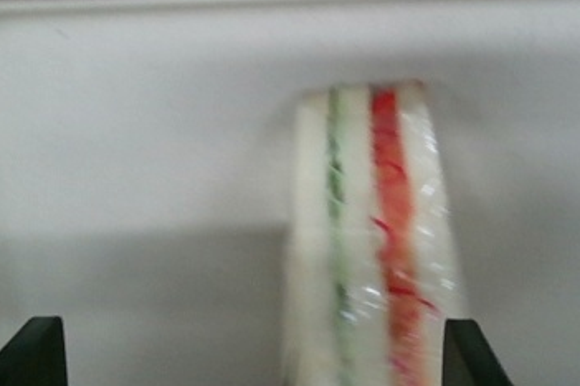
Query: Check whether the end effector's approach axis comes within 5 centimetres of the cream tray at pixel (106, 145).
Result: no
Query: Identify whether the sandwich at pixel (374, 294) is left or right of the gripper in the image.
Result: Hmm, right.
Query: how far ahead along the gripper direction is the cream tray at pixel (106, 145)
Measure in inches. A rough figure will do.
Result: Close to 4 inches.
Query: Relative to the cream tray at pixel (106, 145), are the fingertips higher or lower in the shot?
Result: The fingertips are lower in the shot.
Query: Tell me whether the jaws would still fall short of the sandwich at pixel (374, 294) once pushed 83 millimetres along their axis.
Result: no
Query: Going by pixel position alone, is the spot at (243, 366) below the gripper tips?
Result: Yes.
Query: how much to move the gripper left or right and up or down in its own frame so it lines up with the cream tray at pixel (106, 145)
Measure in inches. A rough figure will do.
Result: It's 3 inches left and 1 inch up in the gripper's frame.
